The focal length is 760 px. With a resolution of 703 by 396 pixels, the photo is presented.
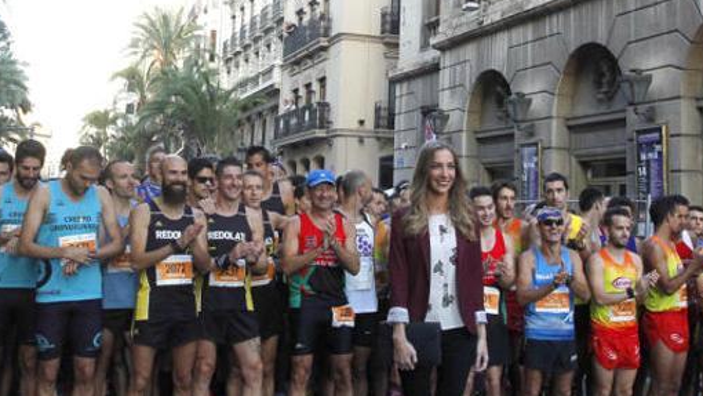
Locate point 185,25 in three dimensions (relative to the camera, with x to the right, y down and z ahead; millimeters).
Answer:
(-10345, -10718, 47378)

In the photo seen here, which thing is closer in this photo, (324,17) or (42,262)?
(42,262)

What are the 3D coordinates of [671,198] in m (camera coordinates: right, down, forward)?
(2.79, 0.00, 6.70)

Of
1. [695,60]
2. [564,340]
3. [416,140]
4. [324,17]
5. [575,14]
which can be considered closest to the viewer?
[564,340]

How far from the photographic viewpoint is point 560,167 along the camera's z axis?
16416 millimetres

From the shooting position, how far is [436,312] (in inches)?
176

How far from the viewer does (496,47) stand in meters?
18.6

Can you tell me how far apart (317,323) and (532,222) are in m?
2.07

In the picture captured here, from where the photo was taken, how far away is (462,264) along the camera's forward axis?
14.8ft

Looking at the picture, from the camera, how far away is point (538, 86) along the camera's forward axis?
16.9 metres

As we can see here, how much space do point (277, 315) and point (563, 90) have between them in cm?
1165

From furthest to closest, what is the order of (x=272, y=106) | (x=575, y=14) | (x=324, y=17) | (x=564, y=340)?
(x=272, y=106)
(x=324, y=17)
(x=575, y=14)
(x=564, y=340)

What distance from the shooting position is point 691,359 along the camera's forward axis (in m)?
7.07

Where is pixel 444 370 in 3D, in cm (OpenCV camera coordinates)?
(54, 100, 445)

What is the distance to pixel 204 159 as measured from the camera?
5857 millimetres

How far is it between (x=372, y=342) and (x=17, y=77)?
172ft

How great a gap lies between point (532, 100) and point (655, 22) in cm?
364

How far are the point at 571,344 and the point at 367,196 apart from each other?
2.10 meters

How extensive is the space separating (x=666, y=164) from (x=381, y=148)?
76.5ft

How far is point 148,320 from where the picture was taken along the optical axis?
5403 mm

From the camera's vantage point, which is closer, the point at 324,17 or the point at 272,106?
the point at 324,17

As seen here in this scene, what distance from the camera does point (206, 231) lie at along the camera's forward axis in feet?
18.2

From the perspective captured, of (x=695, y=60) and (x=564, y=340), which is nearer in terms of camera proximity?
(x=564, y=340)
